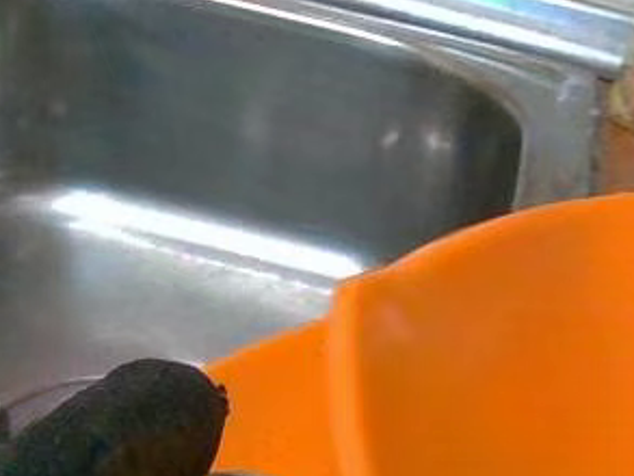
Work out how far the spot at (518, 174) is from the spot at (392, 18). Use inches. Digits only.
7.7

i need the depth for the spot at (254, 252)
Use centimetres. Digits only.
54.1

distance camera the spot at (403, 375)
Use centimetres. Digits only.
14.2

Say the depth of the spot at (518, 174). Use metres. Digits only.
0.361

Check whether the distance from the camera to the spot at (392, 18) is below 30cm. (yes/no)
no

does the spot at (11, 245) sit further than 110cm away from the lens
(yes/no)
no

